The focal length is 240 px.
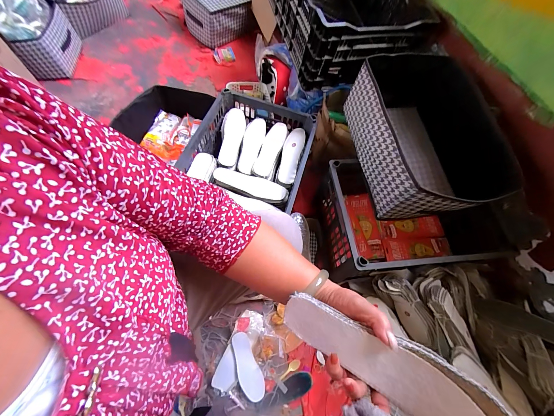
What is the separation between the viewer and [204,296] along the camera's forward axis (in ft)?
1.41

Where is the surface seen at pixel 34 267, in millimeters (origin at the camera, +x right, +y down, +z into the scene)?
(-155, 38, 154)

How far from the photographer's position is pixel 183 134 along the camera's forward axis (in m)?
1.02

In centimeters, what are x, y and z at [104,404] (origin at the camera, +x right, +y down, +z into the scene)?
(-14.0, 15.9, 19.6)

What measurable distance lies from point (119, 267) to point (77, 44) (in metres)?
1.69

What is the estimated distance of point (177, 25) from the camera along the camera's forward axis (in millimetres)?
1588

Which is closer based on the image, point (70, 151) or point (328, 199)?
point (70, 151)

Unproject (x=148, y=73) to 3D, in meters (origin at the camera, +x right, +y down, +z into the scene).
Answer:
(-0.709, -0.740, 1.331)

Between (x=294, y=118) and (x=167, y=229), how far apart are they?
676 mm

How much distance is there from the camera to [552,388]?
23.84 inches

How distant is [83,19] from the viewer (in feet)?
4.58

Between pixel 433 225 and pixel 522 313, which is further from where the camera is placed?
pixel 433 225

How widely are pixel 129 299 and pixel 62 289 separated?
0.206 feet

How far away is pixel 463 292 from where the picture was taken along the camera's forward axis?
0.68 metres

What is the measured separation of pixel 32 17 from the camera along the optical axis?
1.14 m

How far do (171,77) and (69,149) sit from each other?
4.544 ft

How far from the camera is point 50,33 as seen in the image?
46.25 inches

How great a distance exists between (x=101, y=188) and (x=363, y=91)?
69.0 cm

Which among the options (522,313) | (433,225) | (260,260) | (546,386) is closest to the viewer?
(260,260)

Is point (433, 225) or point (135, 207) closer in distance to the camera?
point (135, 207)

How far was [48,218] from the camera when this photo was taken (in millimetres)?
168

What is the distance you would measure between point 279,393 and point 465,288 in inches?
23.80

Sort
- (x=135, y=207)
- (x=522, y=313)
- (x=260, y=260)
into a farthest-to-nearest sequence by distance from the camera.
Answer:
(x=522, y=313) → (x=260, y=260) → (x=135, y=207)
